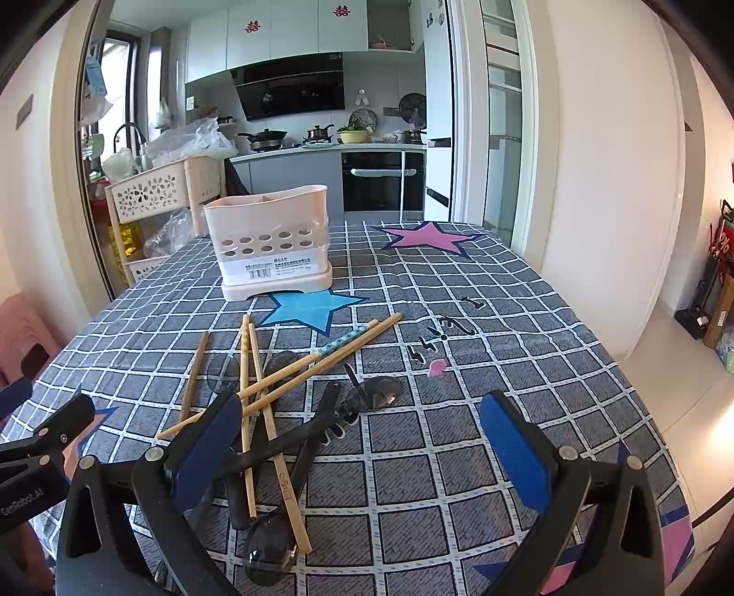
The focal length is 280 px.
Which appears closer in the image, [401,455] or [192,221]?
[401,455]

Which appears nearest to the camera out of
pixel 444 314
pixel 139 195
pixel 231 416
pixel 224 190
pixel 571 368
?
pixel 231 416

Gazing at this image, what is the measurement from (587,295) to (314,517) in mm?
665

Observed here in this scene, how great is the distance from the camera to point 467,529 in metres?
0.121

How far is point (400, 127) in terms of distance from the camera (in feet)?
6.870

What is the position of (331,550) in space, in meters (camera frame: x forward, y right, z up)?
(0.117, -0.015, -0.133)

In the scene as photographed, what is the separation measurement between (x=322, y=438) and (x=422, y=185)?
205.7cm

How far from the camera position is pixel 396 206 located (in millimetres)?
1996

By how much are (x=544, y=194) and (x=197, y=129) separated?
97.3cm

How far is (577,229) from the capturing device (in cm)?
48.8

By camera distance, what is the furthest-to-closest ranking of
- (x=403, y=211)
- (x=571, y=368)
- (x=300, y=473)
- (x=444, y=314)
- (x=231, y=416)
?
(x=403, y=211) > (x=444, y=314) > (x=571, y=368) > (x=300, y=473) > (x=231, y=416)

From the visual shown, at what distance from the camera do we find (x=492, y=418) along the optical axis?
0.093 metres

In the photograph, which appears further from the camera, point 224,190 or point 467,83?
point 224,190

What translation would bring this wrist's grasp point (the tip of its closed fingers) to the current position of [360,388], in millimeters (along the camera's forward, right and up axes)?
(97, 0, -25)

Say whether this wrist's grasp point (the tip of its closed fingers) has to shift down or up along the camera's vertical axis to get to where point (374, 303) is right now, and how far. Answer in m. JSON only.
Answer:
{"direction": "up", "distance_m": 0.048}

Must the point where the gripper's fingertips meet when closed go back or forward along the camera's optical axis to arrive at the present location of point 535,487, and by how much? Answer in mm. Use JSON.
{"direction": "back", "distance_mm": 72}

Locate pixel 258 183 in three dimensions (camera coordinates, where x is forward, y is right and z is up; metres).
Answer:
(1.837, -0.740, 0.963)

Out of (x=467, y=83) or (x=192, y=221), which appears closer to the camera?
(x=467, y=83)

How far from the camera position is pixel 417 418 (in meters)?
0.198

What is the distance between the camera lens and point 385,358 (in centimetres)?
25.7

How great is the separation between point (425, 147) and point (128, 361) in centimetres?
207.3

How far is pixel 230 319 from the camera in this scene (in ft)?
1.049

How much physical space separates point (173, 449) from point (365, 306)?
286 millimetres

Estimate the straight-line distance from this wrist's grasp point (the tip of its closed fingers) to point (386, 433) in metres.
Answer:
0.080

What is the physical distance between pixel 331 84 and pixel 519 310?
238.7 centimetres

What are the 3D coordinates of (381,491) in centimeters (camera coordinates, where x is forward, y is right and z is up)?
(15.0, 1.4, -11.1)

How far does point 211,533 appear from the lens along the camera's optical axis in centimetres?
11.6
